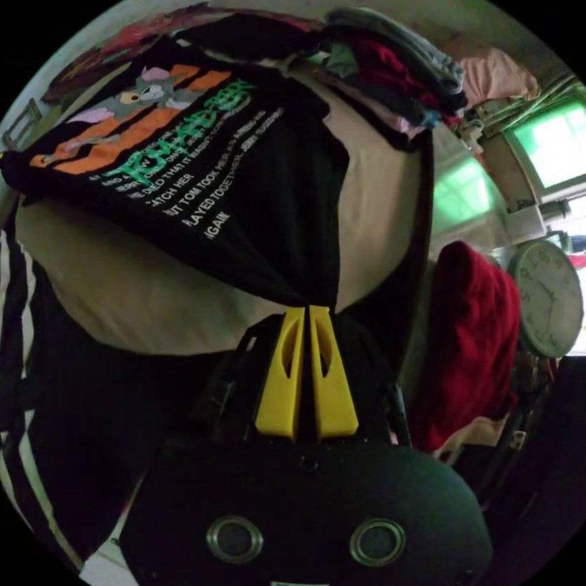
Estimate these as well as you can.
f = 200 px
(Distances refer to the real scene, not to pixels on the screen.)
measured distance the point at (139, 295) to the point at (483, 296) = 494 mm
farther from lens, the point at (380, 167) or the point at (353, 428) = the point at (380, 167)
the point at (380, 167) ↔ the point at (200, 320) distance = 465 mm
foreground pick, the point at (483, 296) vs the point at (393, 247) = the point at (483, 296)
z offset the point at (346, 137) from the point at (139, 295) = 138 mm
